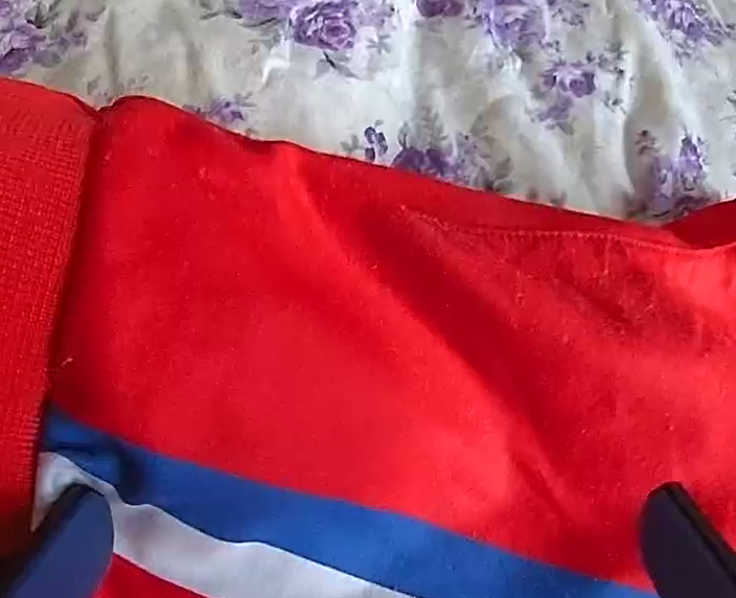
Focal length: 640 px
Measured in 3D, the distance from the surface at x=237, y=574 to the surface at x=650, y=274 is 13 cm.
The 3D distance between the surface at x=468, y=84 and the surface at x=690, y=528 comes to 16 cm.
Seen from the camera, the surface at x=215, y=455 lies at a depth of 12 cm.
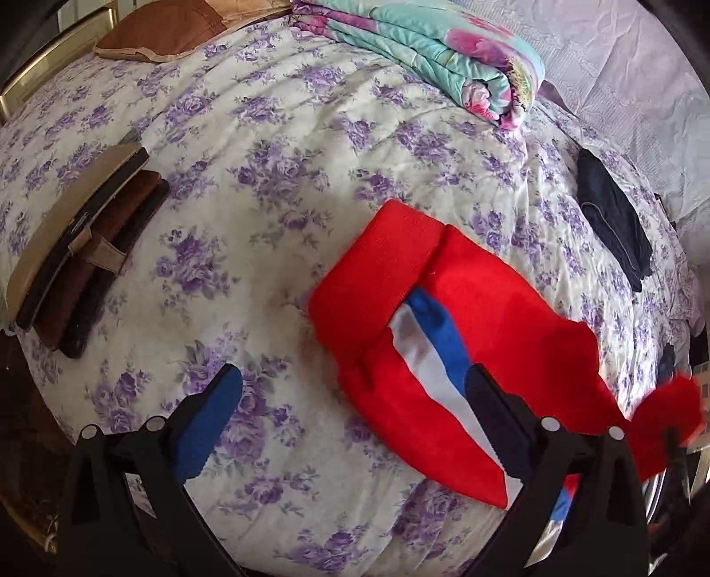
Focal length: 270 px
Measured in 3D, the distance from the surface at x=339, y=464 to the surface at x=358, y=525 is 5 cm.
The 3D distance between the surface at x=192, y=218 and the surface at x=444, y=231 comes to 17 cm.
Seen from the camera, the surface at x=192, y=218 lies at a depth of 16 cm.
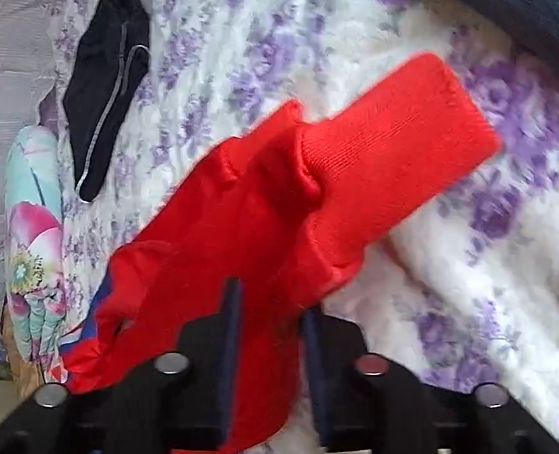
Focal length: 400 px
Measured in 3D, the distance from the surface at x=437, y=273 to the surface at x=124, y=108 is 43 cm.
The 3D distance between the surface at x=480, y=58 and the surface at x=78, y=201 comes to 66 cm.
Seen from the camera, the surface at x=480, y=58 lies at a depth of 12 cm.
